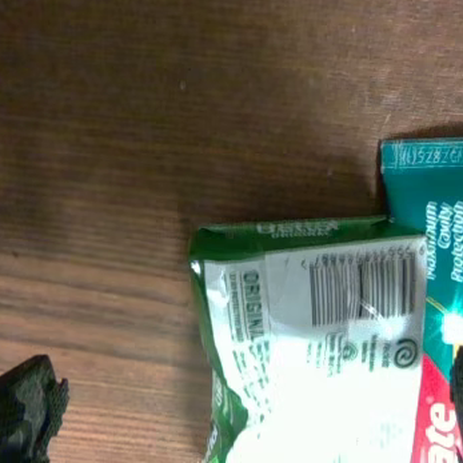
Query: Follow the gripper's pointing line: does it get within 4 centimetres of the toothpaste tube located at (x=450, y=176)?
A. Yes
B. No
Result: B
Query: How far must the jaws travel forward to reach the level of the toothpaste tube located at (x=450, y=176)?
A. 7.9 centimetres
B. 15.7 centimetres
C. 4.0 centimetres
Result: C
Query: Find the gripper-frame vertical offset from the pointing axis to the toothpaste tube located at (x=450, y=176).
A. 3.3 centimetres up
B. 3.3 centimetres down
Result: A
